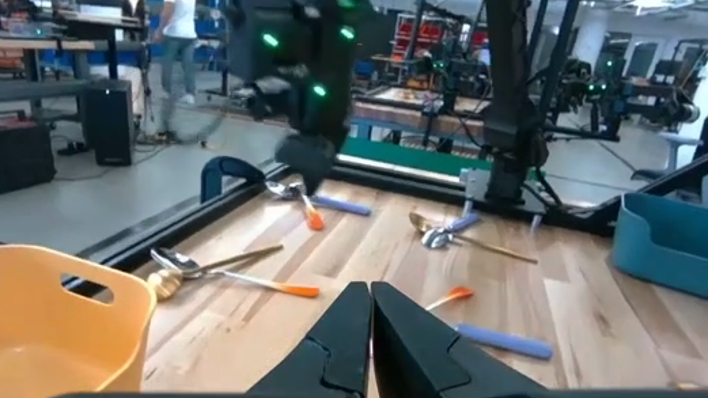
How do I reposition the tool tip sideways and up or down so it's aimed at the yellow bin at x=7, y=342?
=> 24.4 cm left, then 13.0 cm down.
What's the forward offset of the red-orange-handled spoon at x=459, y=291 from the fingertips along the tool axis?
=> About 32.0 cm.
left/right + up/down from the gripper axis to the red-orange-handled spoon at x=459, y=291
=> 12.5 cm right, then 16.9 cm down.
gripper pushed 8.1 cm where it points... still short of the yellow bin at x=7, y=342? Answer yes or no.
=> Yes.
